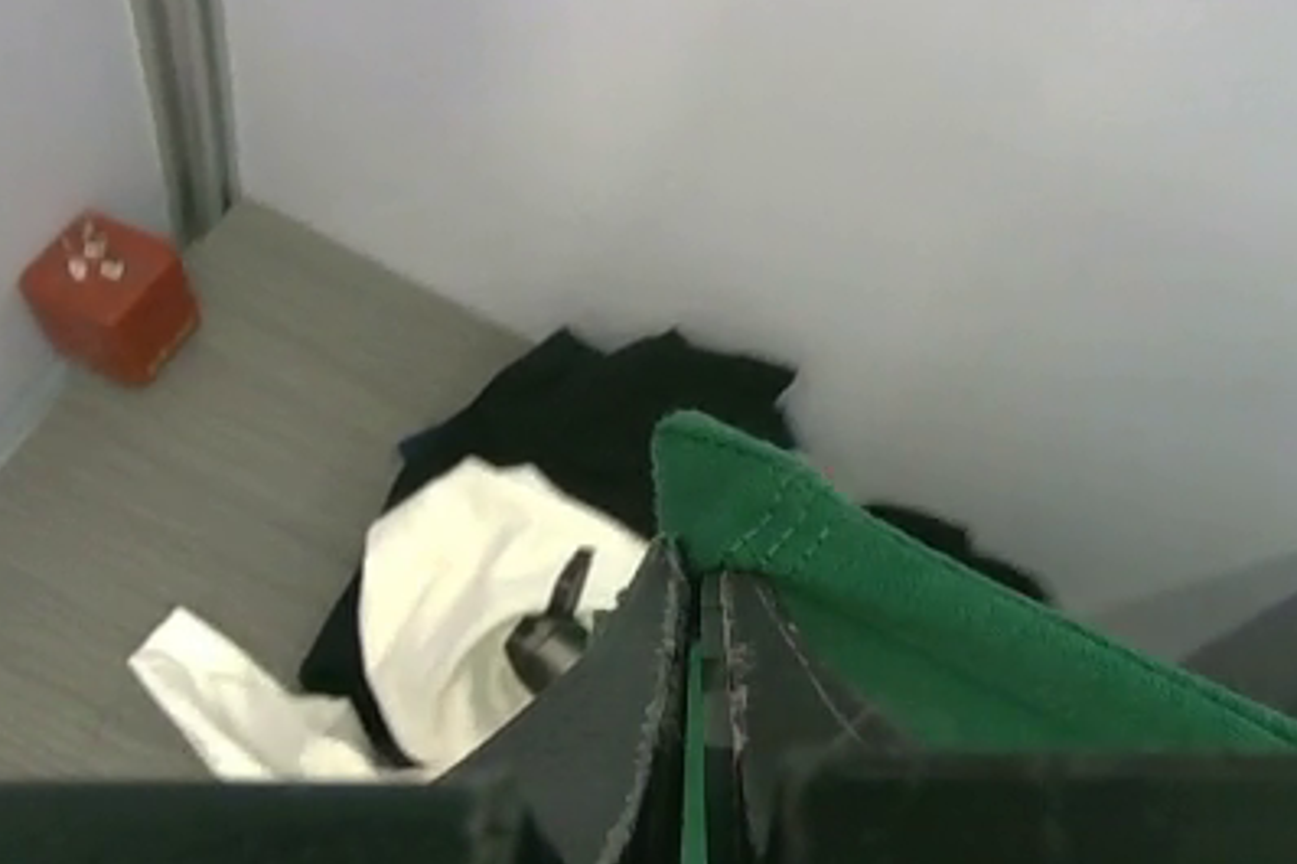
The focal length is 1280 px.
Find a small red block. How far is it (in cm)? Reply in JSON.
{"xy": [105, 295], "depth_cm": 60.5}
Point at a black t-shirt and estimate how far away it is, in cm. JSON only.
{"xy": [571, 399], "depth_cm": 59.8}
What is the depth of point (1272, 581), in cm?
63.2
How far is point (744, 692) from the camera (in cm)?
10.1
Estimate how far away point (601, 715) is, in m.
0.097
